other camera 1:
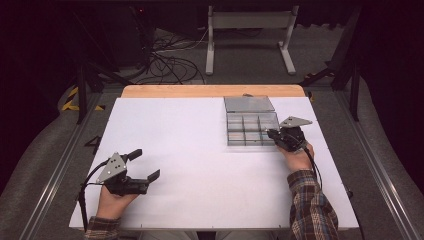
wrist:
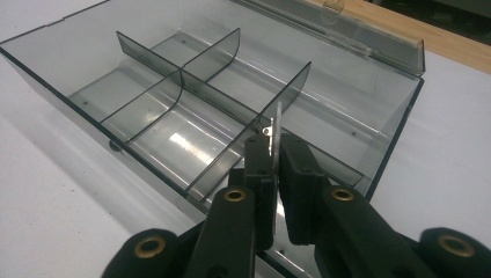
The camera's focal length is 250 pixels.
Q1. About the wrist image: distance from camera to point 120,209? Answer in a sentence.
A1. I'd estimate 12.6 centimetres.

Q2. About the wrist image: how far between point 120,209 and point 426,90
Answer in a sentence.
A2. It's about 22.8 centimetres.

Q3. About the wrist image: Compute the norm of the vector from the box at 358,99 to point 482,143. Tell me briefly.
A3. Around 9.1 centimetres, point to point.

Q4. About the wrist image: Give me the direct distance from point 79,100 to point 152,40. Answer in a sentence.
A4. I get 7.0 centimetres.

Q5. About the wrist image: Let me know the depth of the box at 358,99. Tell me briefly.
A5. 16.1 centimetres.

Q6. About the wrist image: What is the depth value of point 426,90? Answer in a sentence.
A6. I'd say 19.5 centimetres.

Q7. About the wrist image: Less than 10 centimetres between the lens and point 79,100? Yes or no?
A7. No.

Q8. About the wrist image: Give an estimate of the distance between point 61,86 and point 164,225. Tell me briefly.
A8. Roughly 11.3 centimetres.

